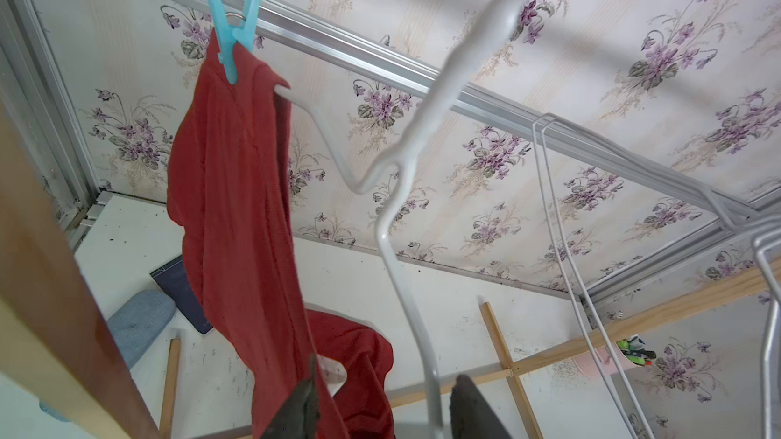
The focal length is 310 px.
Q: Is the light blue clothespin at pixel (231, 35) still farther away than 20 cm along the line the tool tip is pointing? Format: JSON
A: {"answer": false}
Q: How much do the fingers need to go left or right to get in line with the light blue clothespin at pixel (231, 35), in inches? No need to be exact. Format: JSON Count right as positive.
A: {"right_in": -3}
